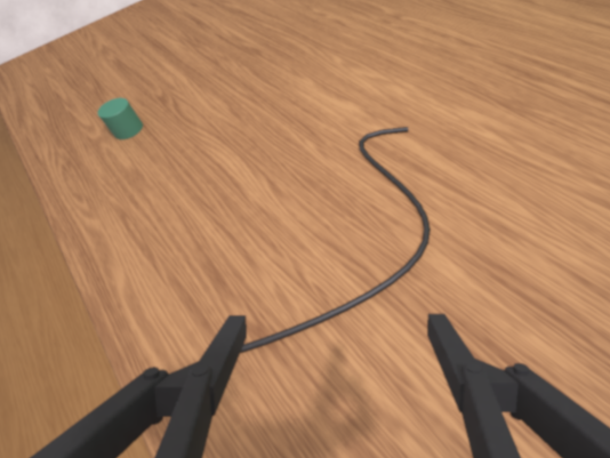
With respect to the fingers, the spot at [608, 403] is located on the right.
The camera sees the spot at [454, 410] at a depth of 29.4cm.
Seen from the wrist camera, the spot at [454, 410] is offset from the fingertips by 8.3cm right.
Moving straight along its axis, the tool tip reaches the level of the spot at [608, 403] after 8.8cm.
